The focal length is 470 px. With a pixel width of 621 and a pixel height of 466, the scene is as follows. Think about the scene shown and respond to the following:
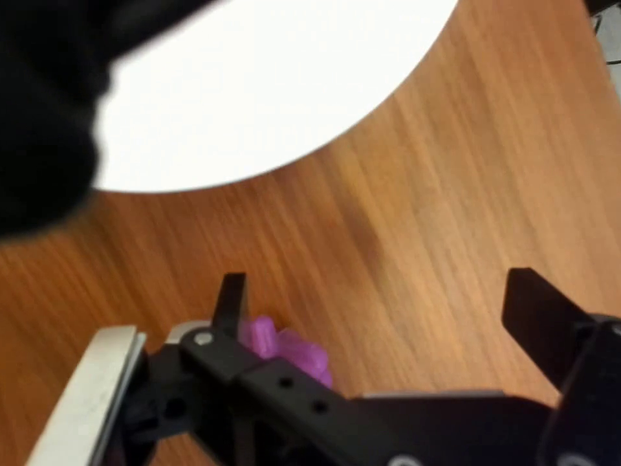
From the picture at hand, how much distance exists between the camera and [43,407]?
205 millimetres

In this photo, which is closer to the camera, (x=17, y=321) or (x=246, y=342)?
(x=246, y=342)

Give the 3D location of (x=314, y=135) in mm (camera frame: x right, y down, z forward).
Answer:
(1, -33, 159)

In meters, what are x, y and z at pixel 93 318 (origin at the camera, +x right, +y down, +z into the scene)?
(-0.095, 0.037, 0.206)

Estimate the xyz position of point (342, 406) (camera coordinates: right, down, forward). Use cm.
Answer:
(0.6, 3.1, 8.4)

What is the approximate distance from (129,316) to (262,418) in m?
0.140

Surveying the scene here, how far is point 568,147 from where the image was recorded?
0.233 metres

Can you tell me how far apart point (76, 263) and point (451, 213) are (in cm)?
17.1

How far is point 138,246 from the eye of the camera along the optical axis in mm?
207

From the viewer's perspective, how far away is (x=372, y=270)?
0.729 ft

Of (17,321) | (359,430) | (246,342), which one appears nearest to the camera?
(359,430)

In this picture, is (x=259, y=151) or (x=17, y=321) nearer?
(x=259, y=151)

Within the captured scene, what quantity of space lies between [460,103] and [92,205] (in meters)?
0.172

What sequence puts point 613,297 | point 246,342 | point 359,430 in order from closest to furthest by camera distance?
point 359,430 → point 246,342 → point 613,297

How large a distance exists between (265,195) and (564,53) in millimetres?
158

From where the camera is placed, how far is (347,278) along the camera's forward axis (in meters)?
0.221

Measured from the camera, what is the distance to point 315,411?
8.3 centimetres

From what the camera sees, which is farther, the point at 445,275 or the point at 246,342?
the point at 445,275

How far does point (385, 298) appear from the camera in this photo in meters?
0.224

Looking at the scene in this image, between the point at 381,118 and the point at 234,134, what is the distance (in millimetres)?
87

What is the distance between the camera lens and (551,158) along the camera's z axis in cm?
23.2

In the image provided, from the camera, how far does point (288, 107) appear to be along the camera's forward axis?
6.43 inches

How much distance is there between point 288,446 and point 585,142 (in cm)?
22.0
